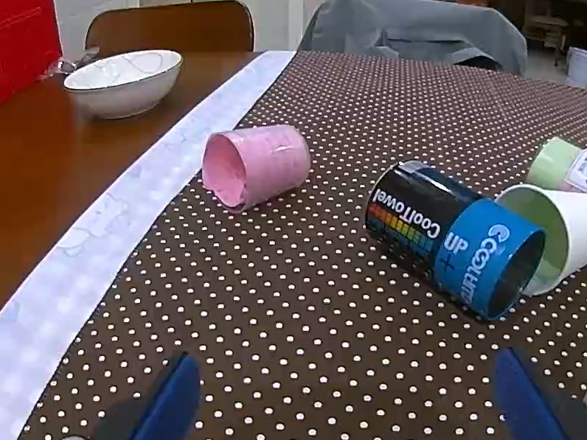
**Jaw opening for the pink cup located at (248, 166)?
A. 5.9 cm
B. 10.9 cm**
A

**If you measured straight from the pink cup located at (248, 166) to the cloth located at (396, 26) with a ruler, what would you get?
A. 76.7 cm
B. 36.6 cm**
A

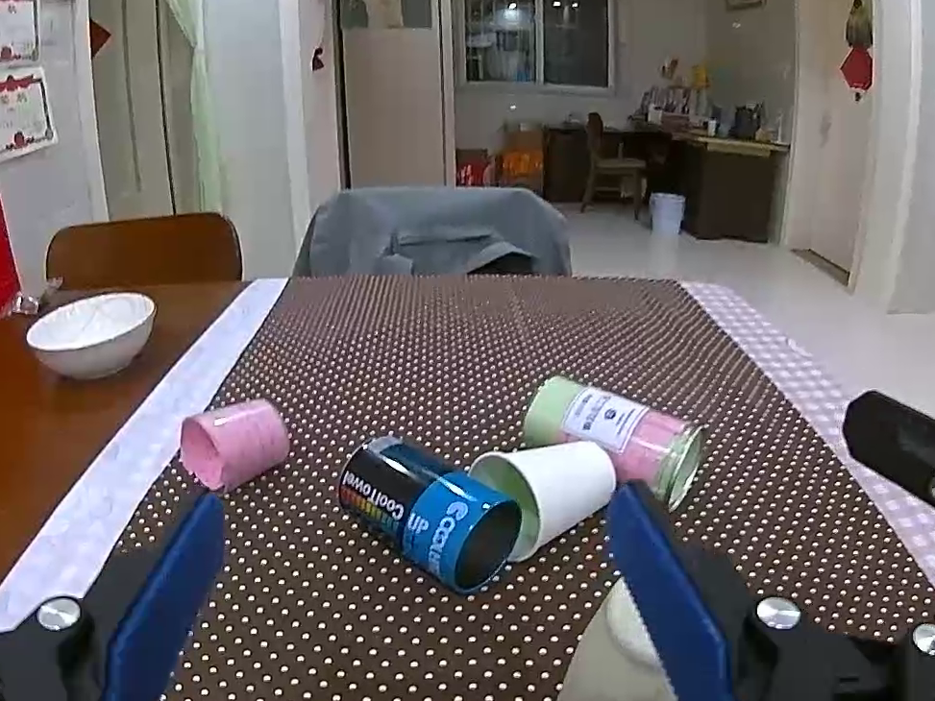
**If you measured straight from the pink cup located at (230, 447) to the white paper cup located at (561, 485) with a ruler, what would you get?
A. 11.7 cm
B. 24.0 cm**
B

